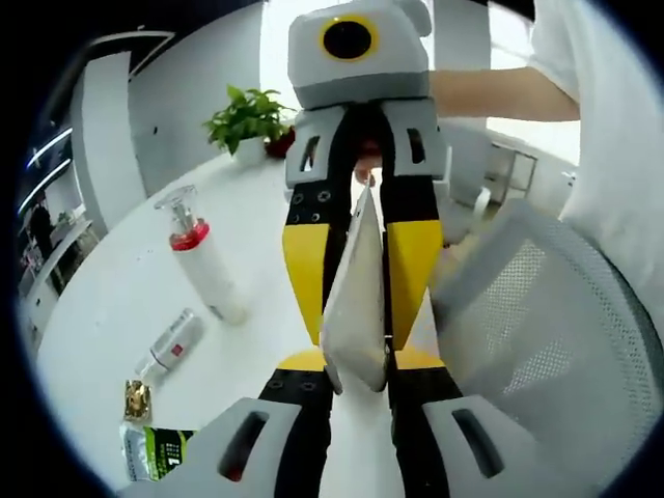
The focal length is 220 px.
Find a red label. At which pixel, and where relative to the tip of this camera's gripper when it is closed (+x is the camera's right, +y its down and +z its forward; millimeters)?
(176, 350), offset (-204, 60, 53)

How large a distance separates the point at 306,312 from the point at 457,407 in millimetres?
65

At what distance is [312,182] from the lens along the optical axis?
9.6 centimetres

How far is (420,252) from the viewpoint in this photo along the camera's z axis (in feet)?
0.265

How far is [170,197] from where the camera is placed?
140mm

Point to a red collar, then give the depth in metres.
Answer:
(190,239), 0.154 metres

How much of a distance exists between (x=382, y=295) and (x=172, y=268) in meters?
0.420

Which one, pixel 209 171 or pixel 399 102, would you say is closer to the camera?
pixel 399 102

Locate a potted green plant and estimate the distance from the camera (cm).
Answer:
(249,119), 63.2 cm

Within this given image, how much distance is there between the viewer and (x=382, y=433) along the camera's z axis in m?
0.144

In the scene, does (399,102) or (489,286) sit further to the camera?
(489,286)

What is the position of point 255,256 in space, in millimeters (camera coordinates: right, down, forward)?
(-159, 2, 335)

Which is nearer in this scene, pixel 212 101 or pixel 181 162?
pixel 212 101

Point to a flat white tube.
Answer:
(358, 302)

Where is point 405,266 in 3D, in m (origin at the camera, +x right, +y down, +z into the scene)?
(0.020, 0.004, 0.082)

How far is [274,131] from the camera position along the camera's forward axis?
777 mm

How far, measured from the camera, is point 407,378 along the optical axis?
78 millimetres

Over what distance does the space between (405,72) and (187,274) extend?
0.775ft

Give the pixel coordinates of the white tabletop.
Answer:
[115, 302]

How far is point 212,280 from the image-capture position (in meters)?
0.184

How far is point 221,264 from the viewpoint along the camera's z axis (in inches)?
7.78

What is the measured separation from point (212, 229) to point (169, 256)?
11.7cm
